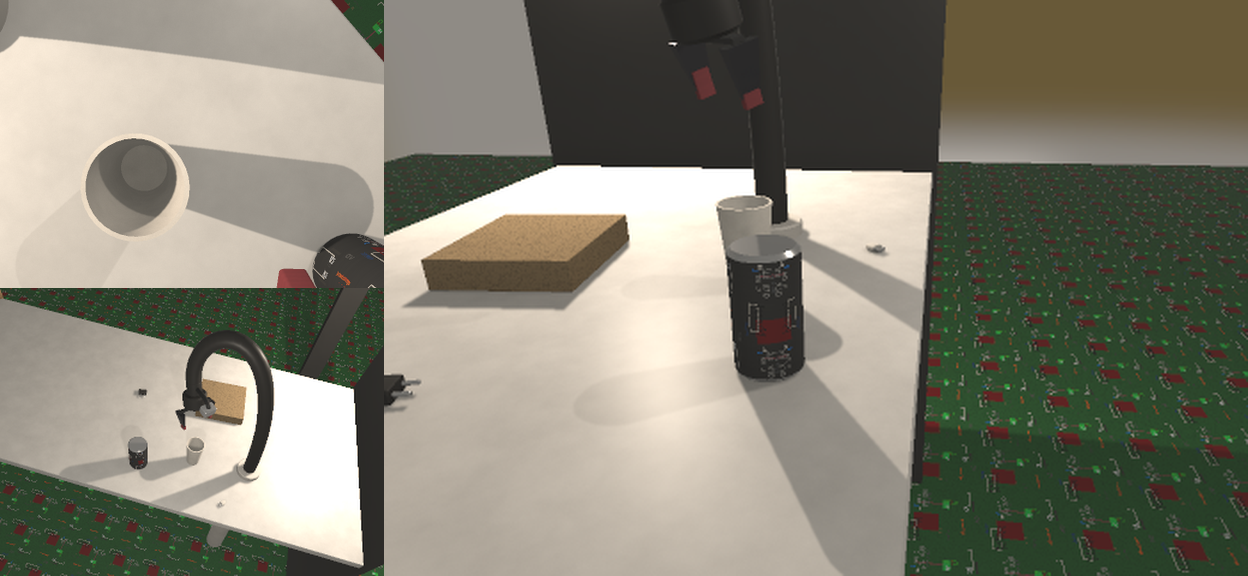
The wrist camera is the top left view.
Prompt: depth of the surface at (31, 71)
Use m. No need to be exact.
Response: 0.32 metres or so.

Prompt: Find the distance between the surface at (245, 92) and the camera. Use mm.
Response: That's 336 millimetres.

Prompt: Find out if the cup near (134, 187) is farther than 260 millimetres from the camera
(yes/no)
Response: Yes.

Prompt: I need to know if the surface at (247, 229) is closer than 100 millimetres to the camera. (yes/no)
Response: No.

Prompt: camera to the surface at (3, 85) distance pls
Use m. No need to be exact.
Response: Roughly 0.32 metres.

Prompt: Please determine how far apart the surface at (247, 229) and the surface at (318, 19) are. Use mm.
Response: approx 189 millimetres

